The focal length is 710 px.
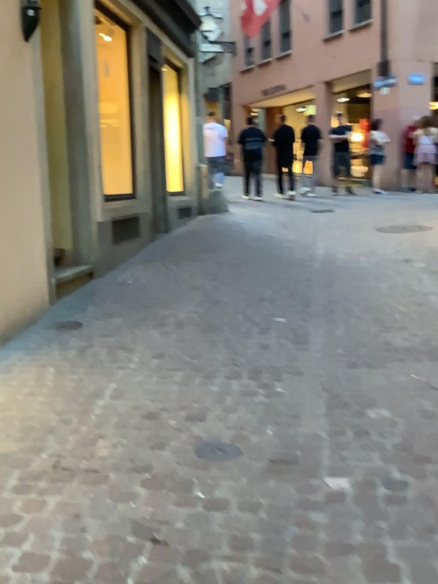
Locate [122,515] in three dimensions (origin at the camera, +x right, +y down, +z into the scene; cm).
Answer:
(-32, 75, 237)

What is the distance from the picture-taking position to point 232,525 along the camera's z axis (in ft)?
7.60

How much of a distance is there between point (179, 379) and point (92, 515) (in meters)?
1.45

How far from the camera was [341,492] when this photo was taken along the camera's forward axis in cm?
253

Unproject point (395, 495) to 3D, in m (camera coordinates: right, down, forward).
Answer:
(0.61, 0.70, 2.48)

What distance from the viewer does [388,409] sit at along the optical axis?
129 inches

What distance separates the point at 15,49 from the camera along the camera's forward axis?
467 centimetres

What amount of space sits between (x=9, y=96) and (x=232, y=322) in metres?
2.11

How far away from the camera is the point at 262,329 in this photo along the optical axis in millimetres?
4705

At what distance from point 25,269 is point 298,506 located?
2975mm

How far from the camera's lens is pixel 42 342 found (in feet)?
14.8

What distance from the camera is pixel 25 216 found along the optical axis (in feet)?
15.7

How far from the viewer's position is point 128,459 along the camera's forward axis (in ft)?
9.21

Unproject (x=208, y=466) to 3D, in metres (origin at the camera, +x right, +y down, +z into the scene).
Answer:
(-0.04, 0.67, 2.75)

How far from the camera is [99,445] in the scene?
293cm
